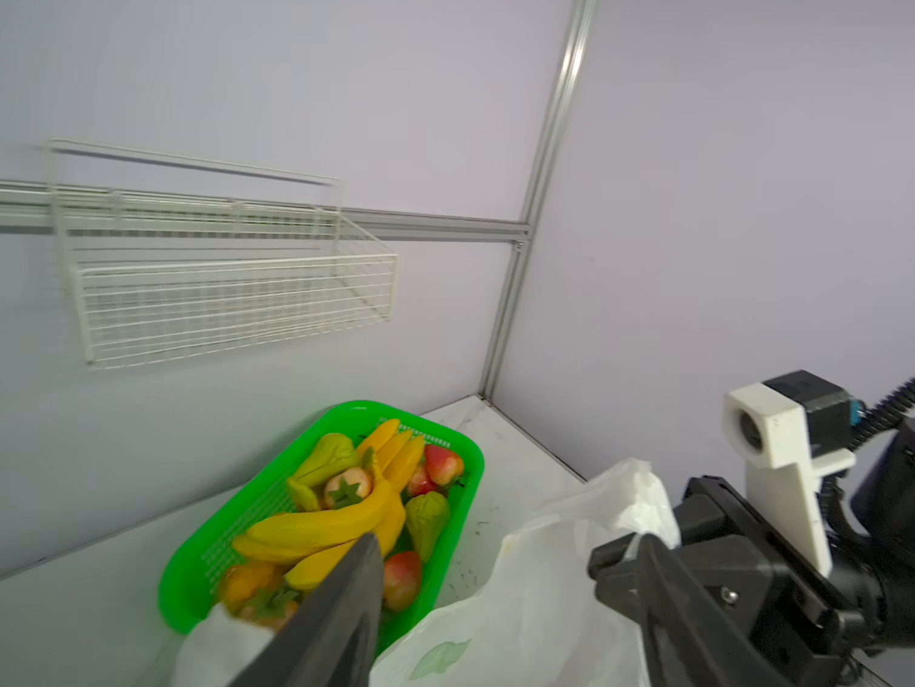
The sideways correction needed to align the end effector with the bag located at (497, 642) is 9 mm to the left.
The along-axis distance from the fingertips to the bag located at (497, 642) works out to 100 mm.
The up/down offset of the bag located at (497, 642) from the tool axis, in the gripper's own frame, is 222 mm down.
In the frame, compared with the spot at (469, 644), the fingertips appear higher.
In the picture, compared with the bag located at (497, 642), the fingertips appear higher.
